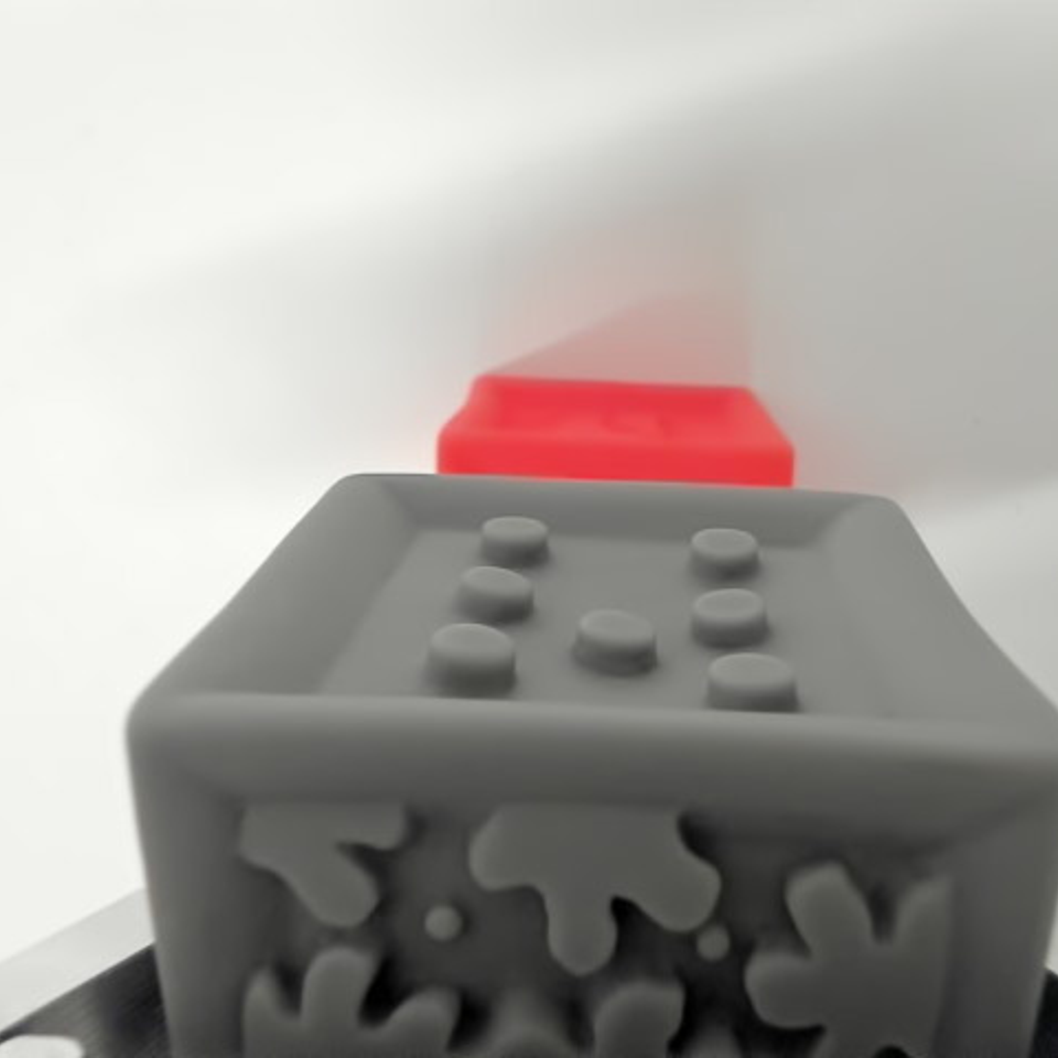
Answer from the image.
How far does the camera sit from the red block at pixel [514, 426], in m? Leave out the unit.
0.18
